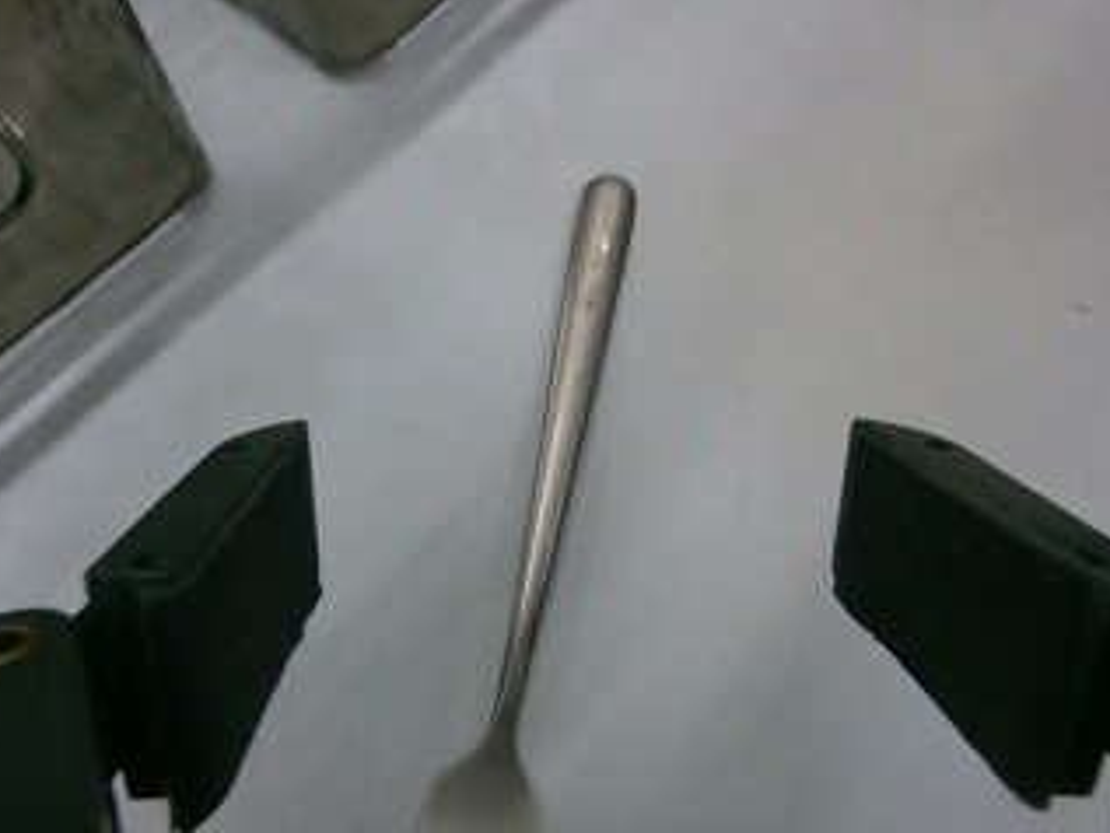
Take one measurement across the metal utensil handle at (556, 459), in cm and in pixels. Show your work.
Physical size ≈ 12.5 cm
Opposite edges: (505, 718), (612, 179)
Apparent size = √((612 - 505)² + (718 - 179)²) = 550 px
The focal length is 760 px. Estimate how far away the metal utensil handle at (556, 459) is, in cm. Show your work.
Depth = focal length · physical size / apparent size = 760 · 12.5 / 550 = 17.3 cm
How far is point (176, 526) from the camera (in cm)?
7.1
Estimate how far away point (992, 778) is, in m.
0.147
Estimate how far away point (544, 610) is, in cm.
15.4
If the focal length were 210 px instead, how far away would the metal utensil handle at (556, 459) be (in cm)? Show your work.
Depth = focal length · physical size / apparent size = 210 · 12.5 / 550 = 4.8 cm
